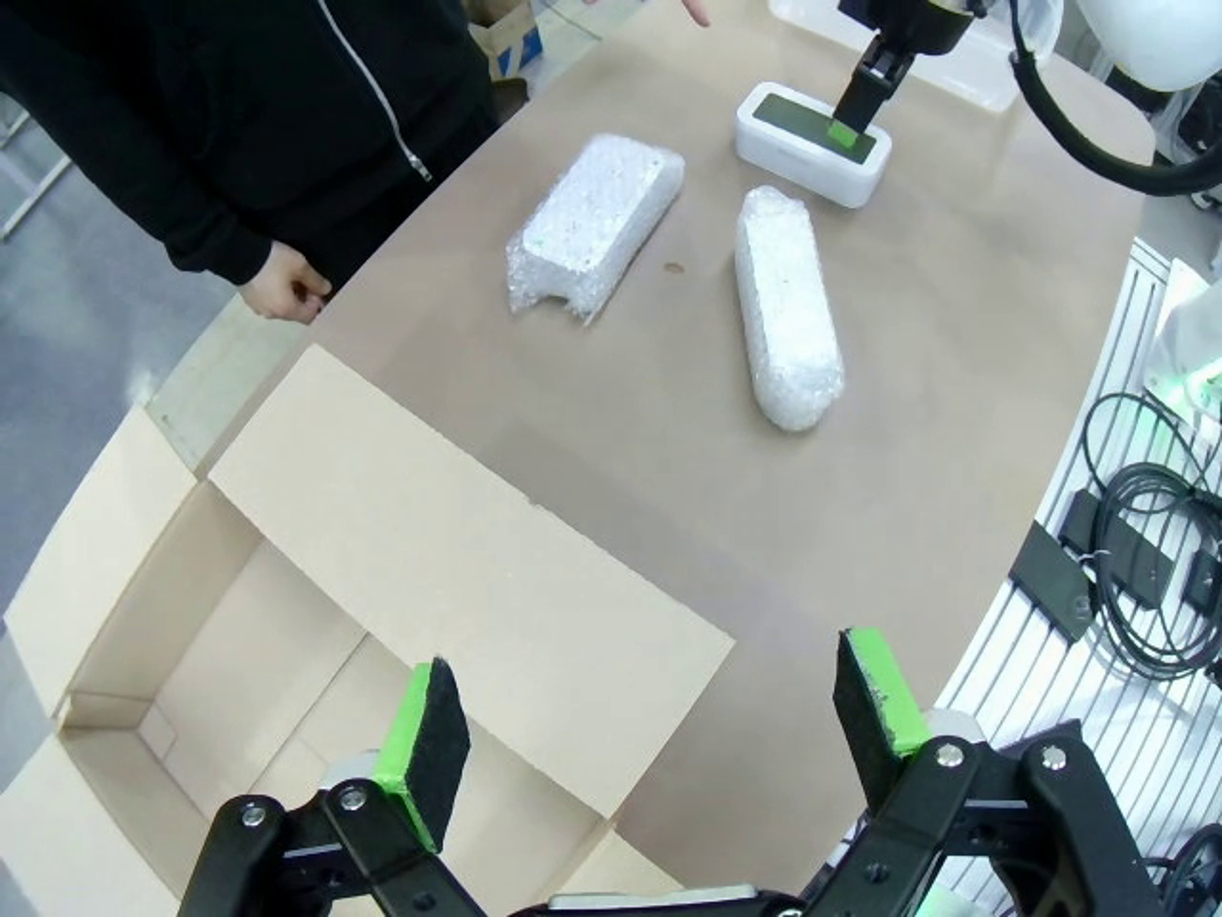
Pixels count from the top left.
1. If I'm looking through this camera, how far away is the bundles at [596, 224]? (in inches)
20.4 in
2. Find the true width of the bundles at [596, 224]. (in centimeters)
8.5 cm
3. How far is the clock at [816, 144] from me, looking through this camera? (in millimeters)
533 mm
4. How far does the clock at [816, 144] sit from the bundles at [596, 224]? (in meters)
0.209 m
